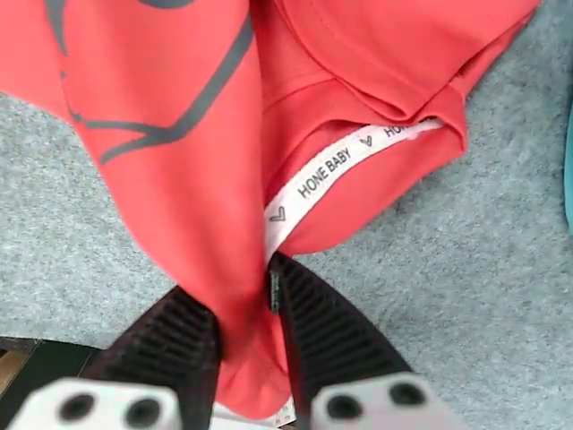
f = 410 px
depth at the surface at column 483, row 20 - 14.3 cm
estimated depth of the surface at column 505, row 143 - 19.2 cm
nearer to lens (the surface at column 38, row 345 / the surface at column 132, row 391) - the surface at column 132, row 391
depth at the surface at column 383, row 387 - 7.7 cm
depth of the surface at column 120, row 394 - 7.5 cm
